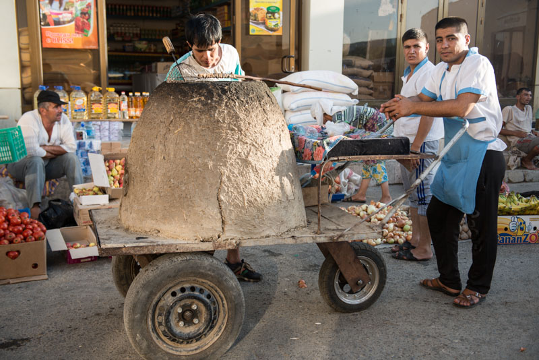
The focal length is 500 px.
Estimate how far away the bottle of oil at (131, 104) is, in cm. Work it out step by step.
Endpoints: (130, 92), (132, 118)
Real size ≈ 38.6 cm
Size in the image = sqrt((132 - 130)^2 + (118 - 92)^2) = 26 px
Depth = focal length * real size / size in the image = 500 * 38.6 / 26 = 742.3 cm
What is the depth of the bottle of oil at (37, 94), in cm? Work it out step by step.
Endpoints: (46, 85), (34, 108)
Real size ≈ 35.3 cm
Size in the image = sqrt((46 - 34)^2 + (108 - 85)^2) = 26 px
Depth = focal length * real size / size in the image = 500 * 35.3 / 26 = 678.8 cm
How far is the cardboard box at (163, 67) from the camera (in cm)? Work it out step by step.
Endpoints: (151, 64), (172, 64)
Real size ≈ 33.6 cm
Size in the image = 172 - 151 = 21 px
Depth = focal length * real size / size in the image = 500 * 33.6 / 21 = 800.0 cm
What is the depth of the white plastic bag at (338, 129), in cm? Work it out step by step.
Endpoints: (323, 125), (350, 125)
Real size ≈ 18.8 cm
Size in the image = 350 - 323 = 27 px
Depth = focal length * real size / size in the image = 500 * 18.8 / 27 = 348.1 cm
